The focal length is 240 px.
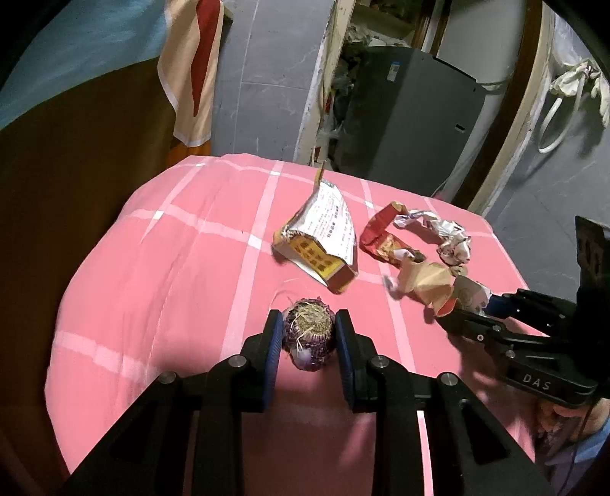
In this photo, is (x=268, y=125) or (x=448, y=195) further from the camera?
(x=448, y=195)

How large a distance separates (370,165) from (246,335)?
1020 mm

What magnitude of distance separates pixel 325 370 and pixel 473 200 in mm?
950

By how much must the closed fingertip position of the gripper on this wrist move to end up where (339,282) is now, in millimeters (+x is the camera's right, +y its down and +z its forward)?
(22, -18, 18)

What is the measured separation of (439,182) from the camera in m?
1.046

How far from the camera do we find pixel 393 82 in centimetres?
72.2

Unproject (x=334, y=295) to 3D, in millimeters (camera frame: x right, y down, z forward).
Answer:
(19, 25, 152)

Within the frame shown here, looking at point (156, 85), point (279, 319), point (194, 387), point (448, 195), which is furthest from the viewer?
point (448, 195)

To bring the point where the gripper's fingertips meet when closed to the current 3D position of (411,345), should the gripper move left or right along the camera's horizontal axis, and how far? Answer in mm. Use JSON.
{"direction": "right", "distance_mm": 70}

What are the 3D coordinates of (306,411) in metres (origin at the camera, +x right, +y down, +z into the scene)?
(0.000, 0.075, 0.096)

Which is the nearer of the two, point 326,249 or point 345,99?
point 326,249

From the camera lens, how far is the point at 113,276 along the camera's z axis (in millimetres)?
96

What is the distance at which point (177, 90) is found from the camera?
0.199 meters

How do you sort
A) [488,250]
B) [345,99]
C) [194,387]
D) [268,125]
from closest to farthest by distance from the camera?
[194,387] → [488,250] → [268,125] → [345,99]

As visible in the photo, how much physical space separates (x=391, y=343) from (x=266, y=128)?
0.533 metres

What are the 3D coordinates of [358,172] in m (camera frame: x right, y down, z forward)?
(0.256, -0.418, 1.087)

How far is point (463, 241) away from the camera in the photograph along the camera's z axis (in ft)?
0.627

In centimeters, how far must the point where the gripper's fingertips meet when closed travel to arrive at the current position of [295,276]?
3.1

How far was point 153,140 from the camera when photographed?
0.199m

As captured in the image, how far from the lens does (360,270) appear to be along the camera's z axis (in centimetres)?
17.8

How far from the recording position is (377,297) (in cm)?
16.2

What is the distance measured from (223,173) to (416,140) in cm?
98.6

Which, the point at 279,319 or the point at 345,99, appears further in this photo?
the point at 345,99

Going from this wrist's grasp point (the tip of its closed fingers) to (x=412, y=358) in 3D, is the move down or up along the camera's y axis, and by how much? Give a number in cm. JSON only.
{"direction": "down", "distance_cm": 3.0}

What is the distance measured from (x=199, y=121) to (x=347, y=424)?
1.408ft

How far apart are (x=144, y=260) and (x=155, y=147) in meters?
0.185

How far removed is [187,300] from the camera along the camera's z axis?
0.109m
